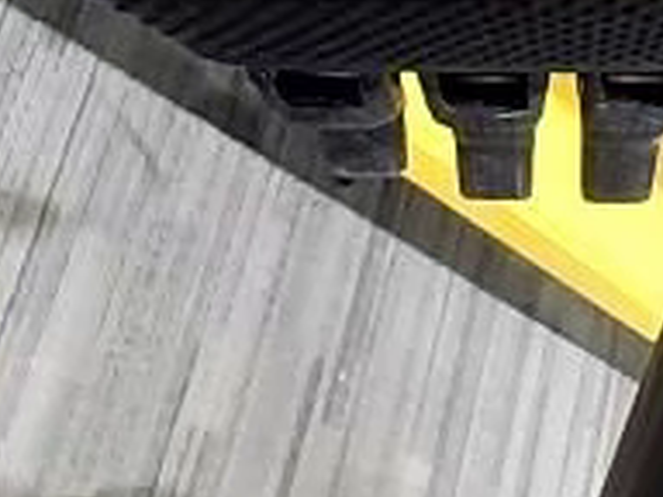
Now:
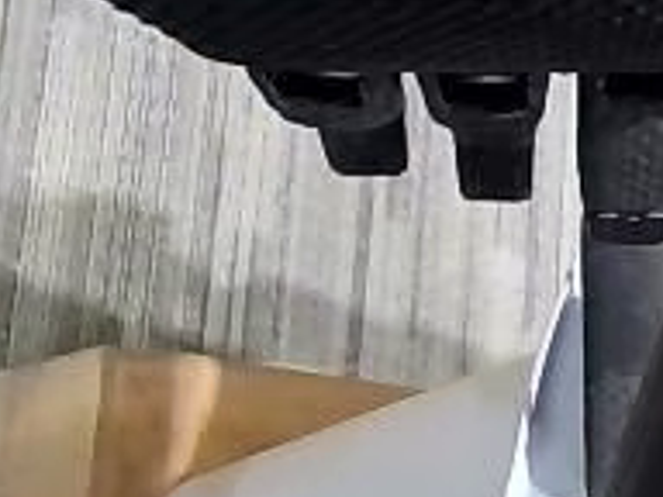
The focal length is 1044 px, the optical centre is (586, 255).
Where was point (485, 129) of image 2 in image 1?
on the gripper
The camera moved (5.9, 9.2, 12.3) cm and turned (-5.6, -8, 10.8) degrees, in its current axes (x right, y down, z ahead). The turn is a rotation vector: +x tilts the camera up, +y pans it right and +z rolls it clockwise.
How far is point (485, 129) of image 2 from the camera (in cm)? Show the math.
Same point in image 1: it moves with the camera, so can't triangulate
Depth ≈ 14.8 cm
